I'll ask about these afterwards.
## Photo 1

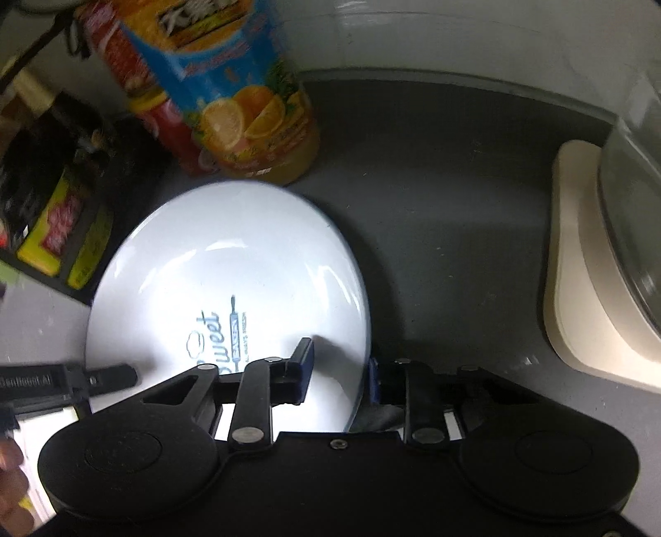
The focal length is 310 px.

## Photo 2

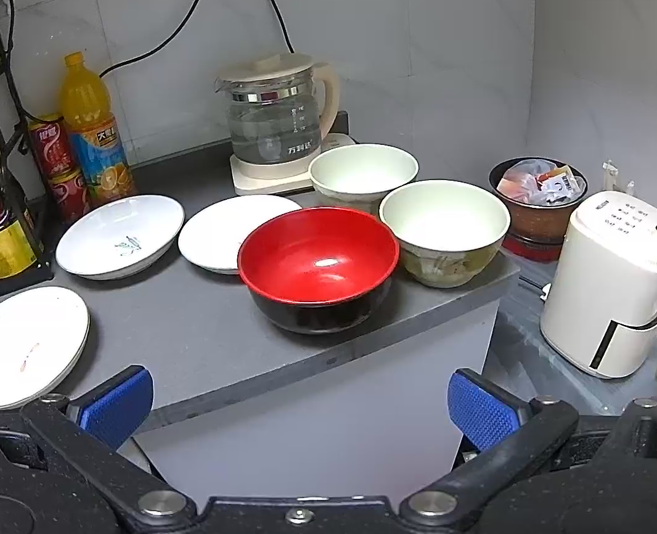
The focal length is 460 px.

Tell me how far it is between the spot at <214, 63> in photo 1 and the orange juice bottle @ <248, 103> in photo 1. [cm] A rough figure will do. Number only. 3
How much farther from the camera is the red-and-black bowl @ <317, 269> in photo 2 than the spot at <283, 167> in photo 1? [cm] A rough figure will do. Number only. 32
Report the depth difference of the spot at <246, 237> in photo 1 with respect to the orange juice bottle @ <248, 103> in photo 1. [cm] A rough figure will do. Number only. 3
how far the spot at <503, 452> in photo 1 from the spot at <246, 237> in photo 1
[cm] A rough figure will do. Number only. 17
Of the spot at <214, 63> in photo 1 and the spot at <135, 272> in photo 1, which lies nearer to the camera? spot at <214, 63> in photo 1
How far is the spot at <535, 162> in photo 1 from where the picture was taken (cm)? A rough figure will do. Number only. 19
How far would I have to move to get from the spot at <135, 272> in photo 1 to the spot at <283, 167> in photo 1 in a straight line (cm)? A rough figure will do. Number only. 13
